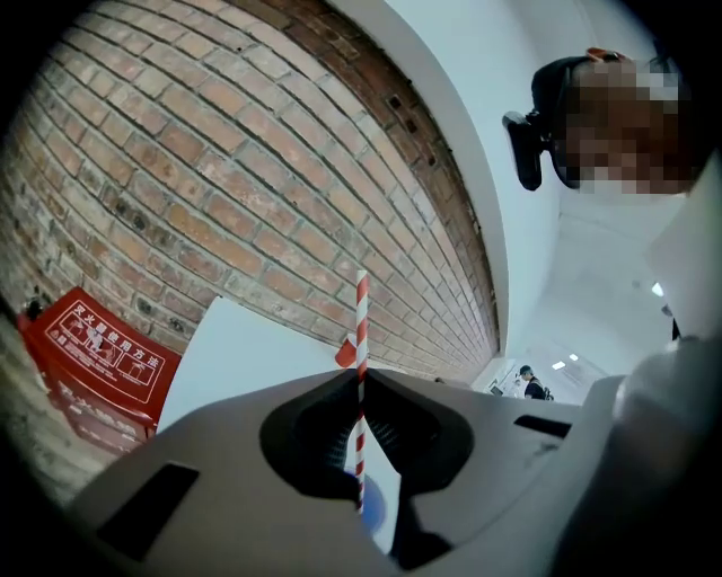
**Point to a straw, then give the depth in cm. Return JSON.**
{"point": [361, 328], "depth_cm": 11}

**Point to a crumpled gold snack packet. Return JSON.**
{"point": null}

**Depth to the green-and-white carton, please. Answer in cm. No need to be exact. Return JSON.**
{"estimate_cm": null}

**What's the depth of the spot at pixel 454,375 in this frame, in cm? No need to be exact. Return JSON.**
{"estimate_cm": 150}

